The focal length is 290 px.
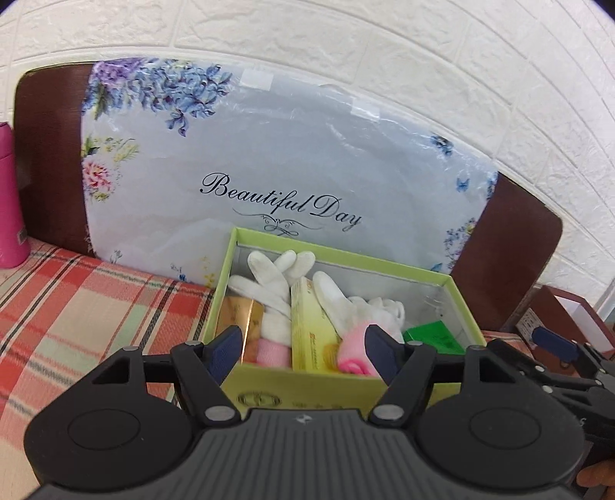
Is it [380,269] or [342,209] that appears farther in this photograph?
[380,269]

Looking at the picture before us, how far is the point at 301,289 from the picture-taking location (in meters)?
0.286

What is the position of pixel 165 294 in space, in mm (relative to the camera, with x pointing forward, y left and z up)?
(308, 163, -40)

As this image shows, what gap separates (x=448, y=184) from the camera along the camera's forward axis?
285mm

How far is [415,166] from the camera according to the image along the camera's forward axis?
0.273 m

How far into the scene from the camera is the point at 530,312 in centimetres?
42.0

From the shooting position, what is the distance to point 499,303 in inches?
15.69

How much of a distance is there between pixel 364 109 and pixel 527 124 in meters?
0.240

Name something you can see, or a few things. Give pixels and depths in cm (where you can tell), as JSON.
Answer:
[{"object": "gold box", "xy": [238, 319]}, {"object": "plastic-wrapped floral panel", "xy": [288, 154], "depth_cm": 26.3}, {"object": "red plaid cloth", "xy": [77, 315], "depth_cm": 23.6}, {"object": "yellow carton", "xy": [308, 331], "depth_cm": 24.9}]

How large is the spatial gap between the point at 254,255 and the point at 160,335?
0.423 ft

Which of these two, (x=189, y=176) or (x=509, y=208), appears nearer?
(x=189, y=176)

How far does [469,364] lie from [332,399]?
0.505ft

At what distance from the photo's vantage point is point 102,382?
0.068 m

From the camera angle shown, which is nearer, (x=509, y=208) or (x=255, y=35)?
(x=255, y=35)

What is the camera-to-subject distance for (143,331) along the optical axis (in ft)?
0.842

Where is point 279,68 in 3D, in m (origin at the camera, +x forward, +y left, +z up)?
(0.233, 0.023, 0.187)

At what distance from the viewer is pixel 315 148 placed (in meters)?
0.261

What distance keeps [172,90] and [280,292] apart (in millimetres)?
231
